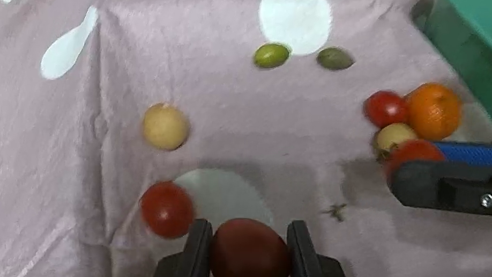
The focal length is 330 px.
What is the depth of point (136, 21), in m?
0.231
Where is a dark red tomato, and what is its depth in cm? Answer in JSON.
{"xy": [250, 257], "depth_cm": 10.4}
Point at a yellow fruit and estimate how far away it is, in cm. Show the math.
Location: (165, 125)
Edge pixels: (142, 127), (190, 127)
Size in pixels = 190 − 142 = 48 px
Real size ≈ 2.9 cm
Depth = focal length × real size / size in pixels = 330 × 2.9 / 48 = 19.9 cm
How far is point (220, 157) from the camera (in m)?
0.197
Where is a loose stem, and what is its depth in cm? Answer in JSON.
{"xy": [334, 211], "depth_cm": 18.6}
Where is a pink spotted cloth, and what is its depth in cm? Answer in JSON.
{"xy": [11, 130], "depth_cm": 18.2}
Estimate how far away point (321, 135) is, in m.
0.219
